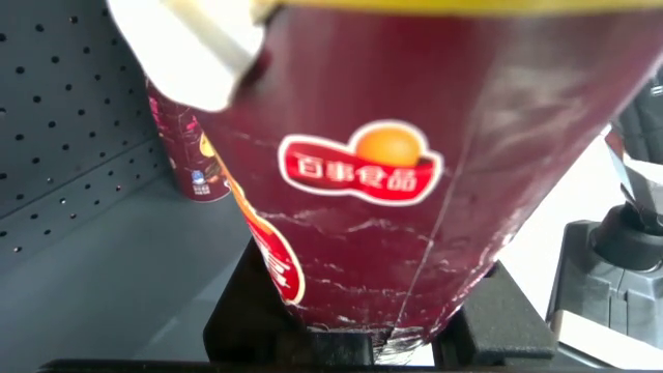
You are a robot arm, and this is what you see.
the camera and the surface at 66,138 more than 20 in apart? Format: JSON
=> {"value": false}
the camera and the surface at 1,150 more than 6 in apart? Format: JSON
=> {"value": true}
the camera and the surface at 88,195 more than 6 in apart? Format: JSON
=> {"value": true}
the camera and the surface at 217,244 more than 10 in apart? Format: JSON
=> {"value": true}
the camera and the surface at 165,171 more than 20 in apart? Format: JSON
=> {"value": false}
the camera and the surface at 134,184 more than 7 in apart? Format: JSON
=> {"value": true}
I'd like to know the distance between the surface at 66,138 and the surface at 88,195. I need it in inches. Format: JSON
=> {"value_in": 2.5}
